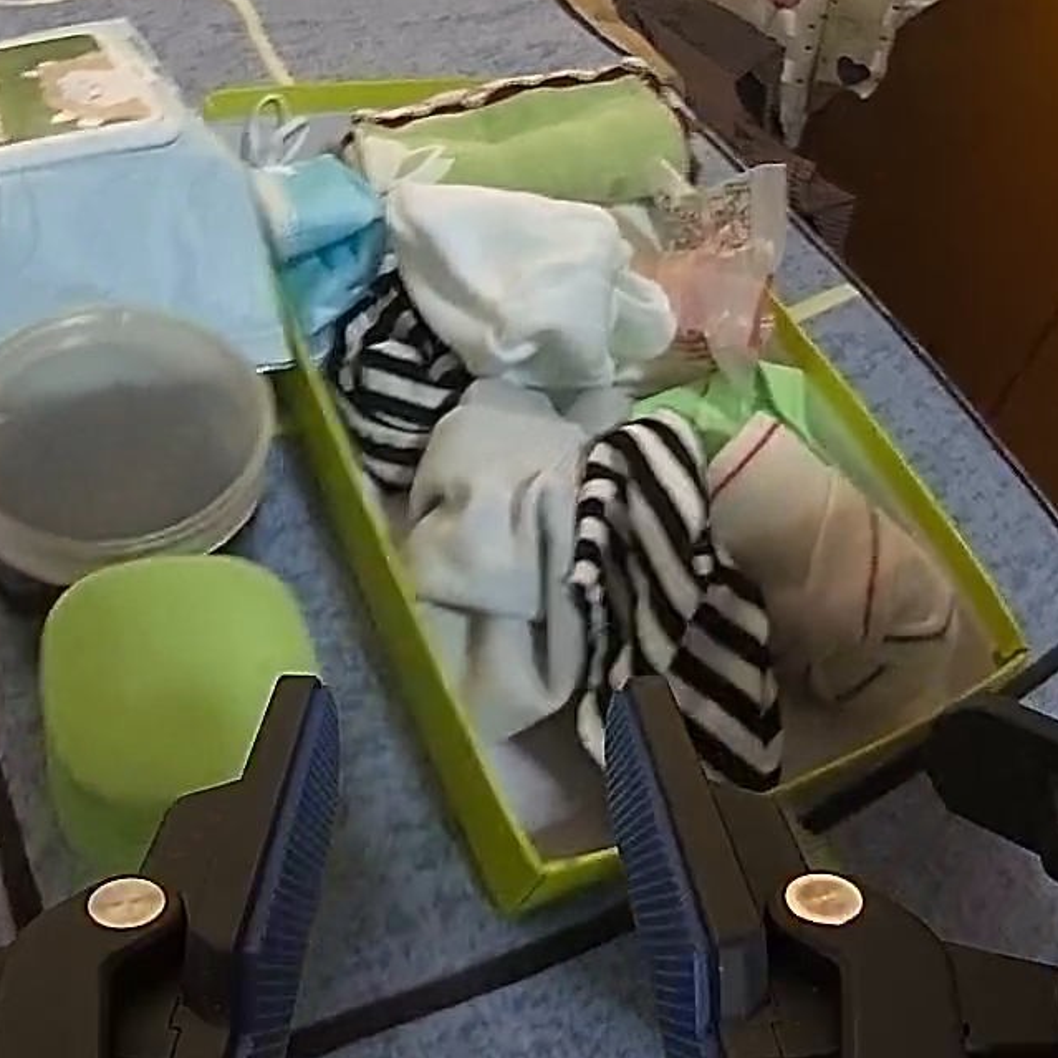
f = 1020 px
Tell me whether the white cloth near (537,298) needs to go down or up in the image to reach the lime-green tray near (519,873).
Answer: Down
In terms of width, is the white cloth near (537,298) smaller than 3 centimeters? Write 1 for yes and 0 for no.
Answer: 0
